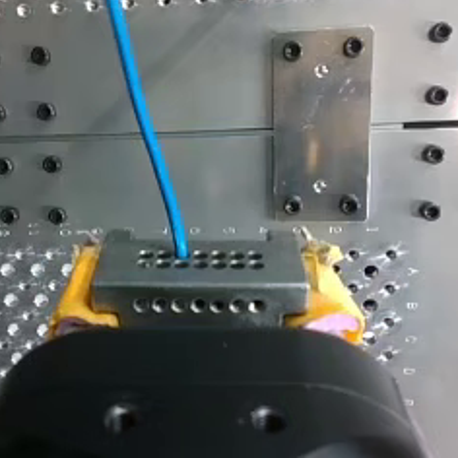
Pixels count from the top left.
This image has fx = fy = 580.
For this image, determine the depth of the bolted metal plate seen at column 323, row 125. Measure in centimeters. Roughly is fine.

Looking through the camera, the bolted metal plate seen at column 323, row 125 is about 33cm away.

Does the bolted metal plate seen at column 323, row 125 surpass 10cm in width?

No.

